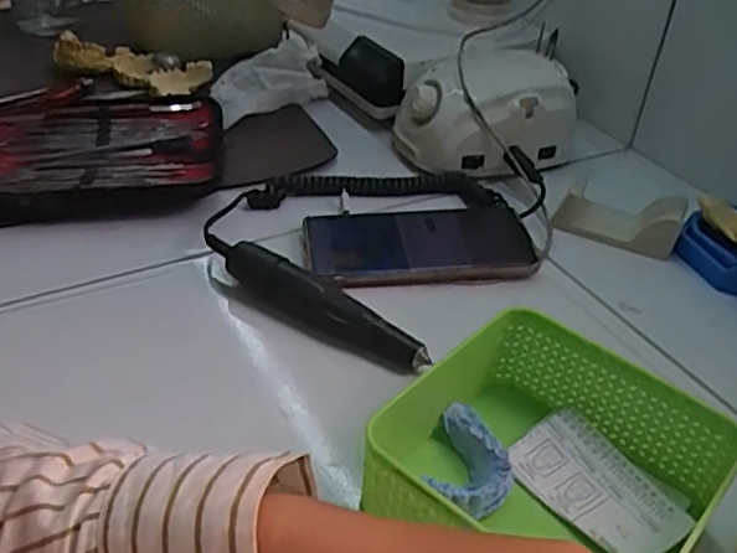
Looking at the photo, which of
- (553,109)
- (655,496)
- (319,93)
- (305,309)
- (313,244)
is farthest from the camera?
(319,93)

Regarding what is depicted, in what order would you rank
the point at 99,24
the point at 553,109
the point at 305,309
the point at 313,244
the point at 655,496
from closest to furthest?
the point at 655,496 < the point at 305,309 < the point at 313,244 < the point at 553,109 < the point at 99,24

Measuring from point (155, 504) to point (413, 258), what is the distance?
298 millimetres

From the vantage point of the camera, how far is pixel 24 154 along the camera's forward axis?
58.7 centimetres

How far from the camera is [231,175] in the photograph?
23.49 inches

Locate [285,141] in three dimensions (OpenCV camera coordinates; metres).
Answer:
(-0.074, -0.121, 0.652)

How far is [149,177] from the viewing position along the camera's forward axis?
0.56 m

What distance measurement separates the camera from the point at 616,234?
0.55 meters

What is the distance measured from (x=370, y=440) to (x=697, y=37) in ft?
1.59

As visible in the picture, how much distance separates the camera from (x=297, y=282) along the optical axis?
448 mm

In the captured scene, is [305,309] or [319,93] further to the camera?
[319,93]

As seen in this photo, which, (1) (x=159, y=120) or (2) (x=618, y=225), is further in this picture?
(1) (x=159, y=120)

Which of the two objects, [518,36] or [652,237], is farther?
[518,36]

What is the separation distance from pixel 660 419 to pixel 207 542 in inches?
9.45

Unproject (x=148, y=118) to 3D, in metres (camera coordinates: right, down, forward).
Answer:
(-0.191, -0.137, 0.629)

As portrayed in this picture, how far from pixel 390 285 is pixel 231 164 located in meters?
0.20

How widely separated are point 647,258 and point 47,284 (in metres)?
0.42

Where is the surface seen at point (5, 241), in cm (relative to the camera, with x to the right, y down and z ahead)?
(-25.8, -2.5, 51.5)

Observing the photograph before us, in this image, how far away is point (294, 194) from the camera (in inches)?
22.28

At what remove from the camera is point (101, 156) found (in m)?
0.58

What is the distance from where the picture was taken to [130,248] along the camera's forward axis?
1.678 ft

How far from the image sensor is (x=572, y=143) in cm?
65.7

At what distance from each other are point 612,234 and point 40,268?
0.41m
